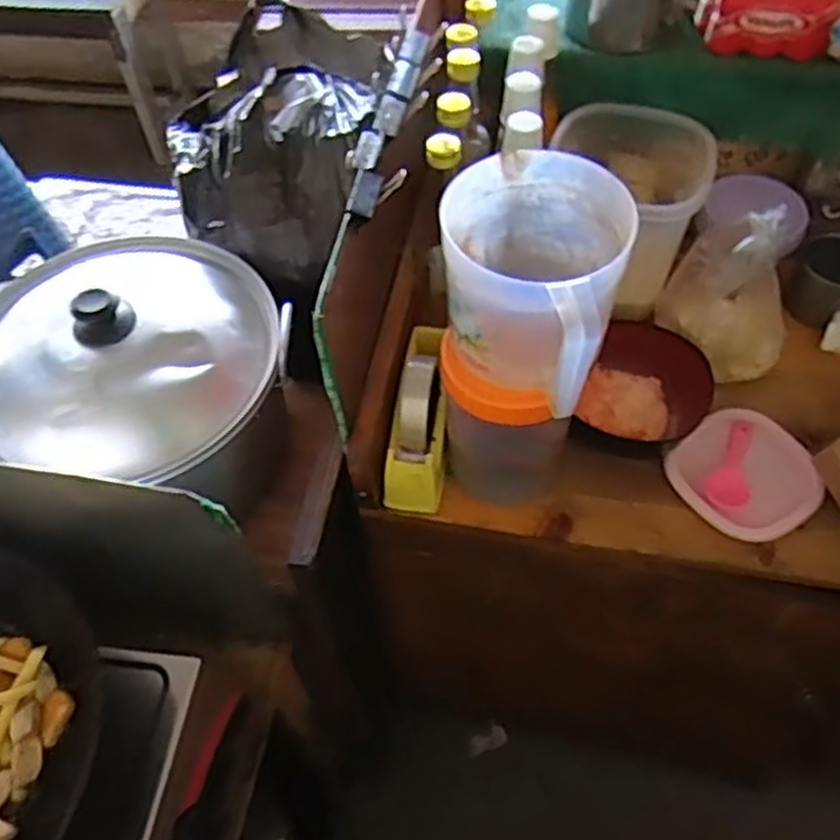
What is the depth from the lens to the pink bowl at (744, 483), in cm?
79.0
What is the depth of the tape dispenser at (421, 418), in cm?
78.4
